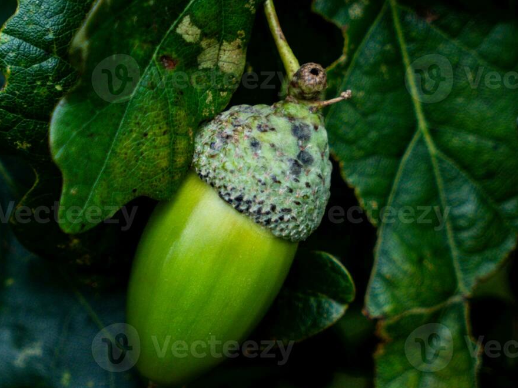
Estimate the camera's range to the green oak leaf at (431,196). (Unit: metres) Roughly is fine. 0.10 metres
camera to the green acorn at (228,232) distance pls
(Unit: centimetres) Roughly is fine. 8 centimetres
